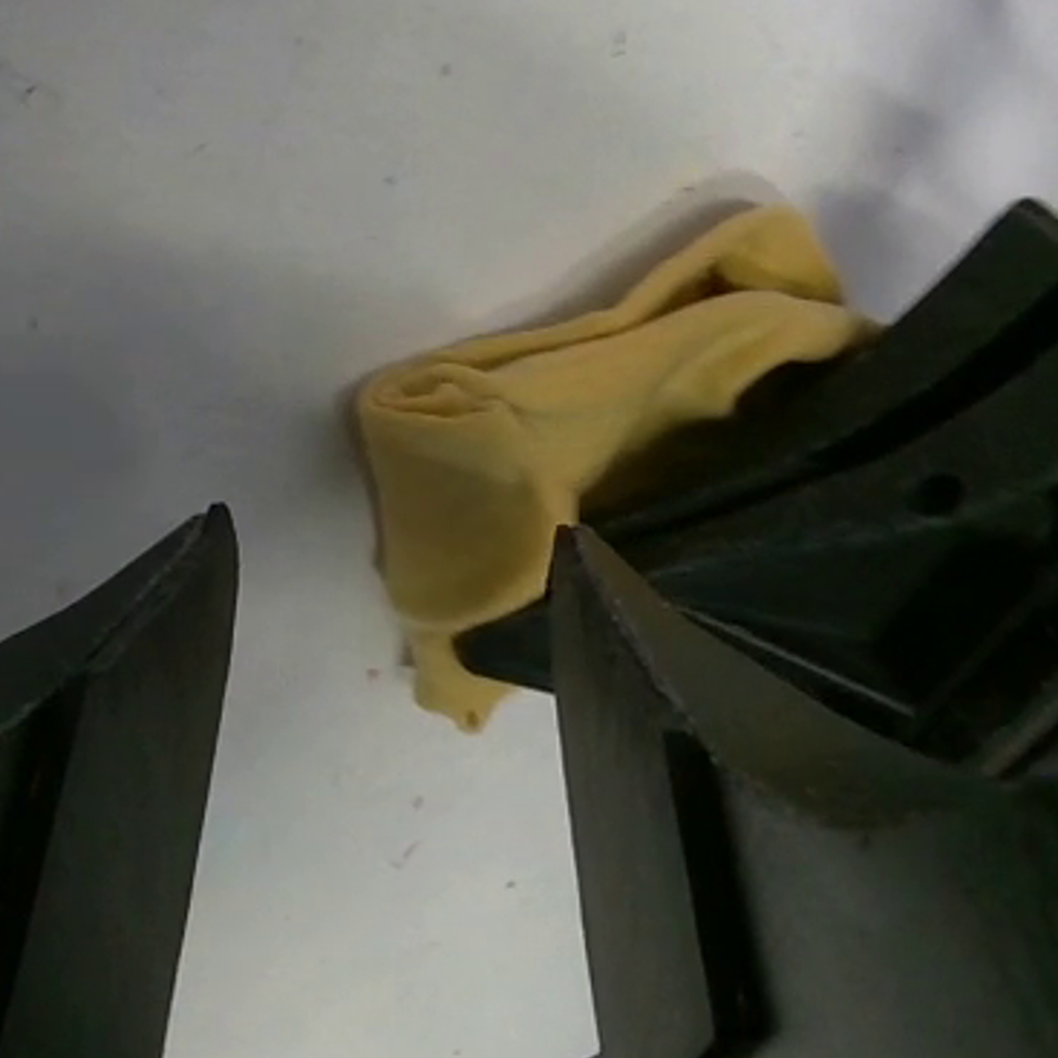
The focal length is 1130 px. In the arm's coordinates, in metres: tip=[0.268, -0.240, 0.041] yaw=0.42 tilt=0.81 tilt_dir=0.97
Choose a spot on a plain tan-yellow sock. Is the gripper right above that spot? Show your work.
Plain tan-yellow sock: at (494, 430)
Where the gripper would land: (268, 459)
Offset right in the image ≈ 0.029 m
Offset up in the image ≈ 0.003 m
Image right, in the arm's axes = (cos(yaw), sin(yaw)) = (cos(0.42), sin(0.42)) = (0.913, 0.408)
Image up, in the arm's axes = (-sin(yaw), cos(yaw)) = (-0.408, 0.913)
Move = offset right * image right + offset up * image up = 0.029 * (0.913, 0.408) + 0.003 * (-0.408, 0.913) = (0.025, 0.015) m
New position = tip + move = (0.268, -0.240) + (0.025, 0.015) = (0.293, -0.225) m
Length of the move = sqrt(0.025^2 + 0.015^2) = 0.029 m
Lined up (within 0.02 m)? 0.029 >= 0.02, so no
